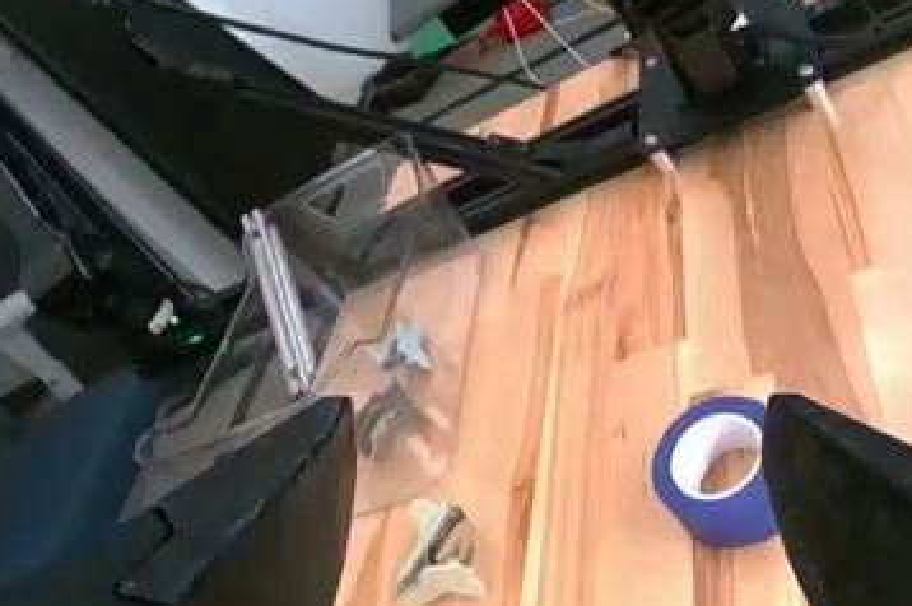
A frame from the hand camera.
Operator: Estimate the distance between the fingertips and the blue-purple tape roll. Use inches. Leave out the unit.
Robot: 10.0
